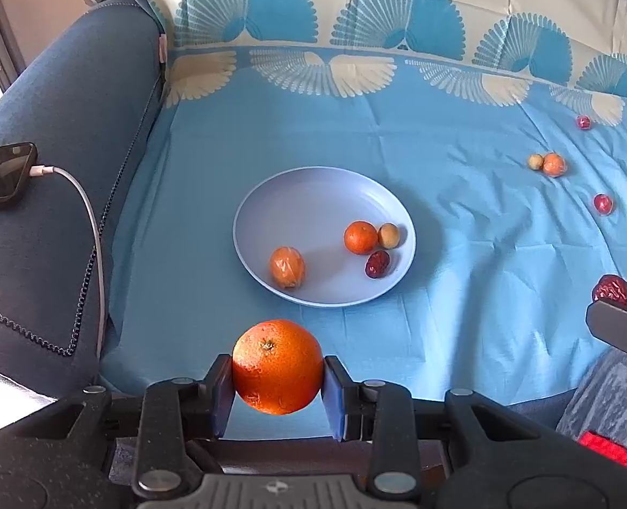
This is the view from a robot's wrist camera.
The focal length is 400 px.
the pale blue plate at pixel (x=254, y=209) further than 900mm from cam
no
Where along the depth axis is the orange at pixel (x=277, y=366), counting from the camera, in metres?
~0.132m
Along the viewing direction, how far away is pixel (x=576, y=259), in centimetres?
~44.7cm
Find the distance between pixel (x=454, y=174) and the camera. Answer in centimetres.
~52.8cm
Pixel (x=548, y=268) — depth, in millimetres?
~434mm
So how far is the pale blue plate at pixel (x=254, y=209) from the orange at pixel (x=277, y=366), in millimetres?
~330mm
